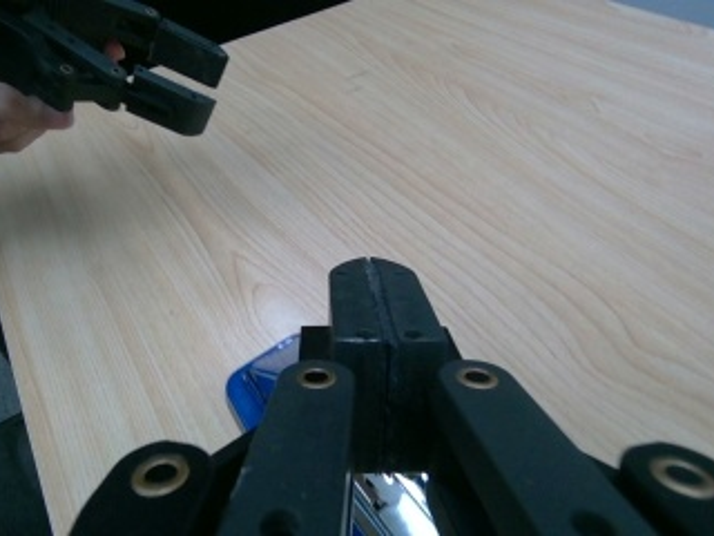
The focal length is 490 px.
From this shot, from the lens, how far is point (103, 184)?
0.34 metres

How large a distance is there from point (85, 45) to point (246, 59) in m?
0.26

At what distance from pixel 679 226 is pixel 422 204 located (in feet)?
0.47

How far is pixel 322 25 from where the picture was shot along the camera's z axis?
50.2cm

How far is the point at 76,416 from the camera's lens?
0.22 metres

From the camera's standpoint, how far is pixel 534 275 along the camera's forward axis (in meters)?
0.26

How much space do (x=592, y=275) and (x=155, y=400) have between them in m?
0.23

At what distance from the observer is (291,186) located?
0.32 meters

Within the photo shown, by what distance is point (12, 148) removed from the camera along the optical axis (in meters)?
0.28

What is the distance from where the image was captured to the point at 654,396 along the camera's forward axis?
21.5 cm

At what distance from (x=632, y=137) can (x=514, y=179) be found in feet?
0.32

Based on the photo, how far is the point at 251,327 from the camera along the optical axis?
9.70 inches

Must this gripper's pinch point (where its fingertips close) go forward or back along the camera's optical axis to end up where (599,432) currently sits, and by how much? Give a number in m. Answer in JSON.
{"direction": "forward", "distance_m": 0.092}

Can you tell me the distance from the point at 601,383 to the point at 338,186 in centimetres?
18.9

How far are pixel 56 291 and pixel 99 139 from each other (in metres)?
0.16

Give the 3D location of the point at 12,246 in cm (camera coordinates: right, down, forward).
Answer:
(-22.0, -1.4, 29.5)

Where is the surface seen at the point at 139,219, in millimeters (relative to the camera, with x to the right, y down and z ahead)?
(-142, -31, 308)

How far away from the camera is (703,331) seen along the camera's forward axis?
0.773 feet

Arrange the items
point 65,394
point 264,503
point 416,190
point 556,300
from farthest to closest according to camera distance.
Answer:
point 416,190, point 556,300, point 65,394, point 264,503

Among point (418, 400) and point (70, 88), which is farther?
point (70, 88)

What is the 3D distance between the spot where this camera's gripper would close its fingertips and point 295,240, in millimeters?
182

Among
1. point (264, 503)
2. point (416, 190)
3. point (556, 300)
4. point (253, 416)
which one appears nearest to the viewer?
point (264, 503)

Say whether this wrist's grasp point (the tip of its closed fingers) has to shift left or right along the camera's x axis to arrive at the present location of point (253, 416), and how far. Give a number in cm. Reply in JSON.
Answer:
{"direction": "left", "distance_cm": 4.6}

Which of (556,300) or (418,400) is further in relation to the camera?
(556,300)

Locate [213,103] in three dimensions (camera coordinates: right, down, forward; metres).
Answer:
(-0.073, -0.083, 0.241)

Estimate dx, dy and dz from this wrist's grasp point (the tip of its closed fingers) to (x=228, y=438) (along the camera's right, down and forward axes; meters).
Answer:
(-0.057, 0.067, 0.094)

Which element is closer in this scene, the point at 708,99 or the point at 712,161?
the point at 712,161
